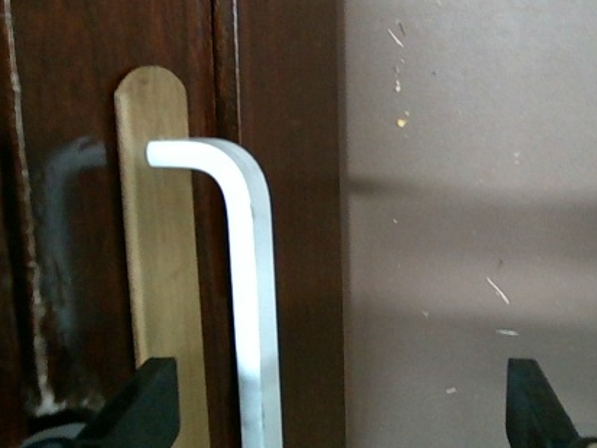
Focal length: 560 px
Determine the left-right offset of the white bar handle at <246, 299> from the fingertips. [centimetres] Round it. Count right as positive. -3
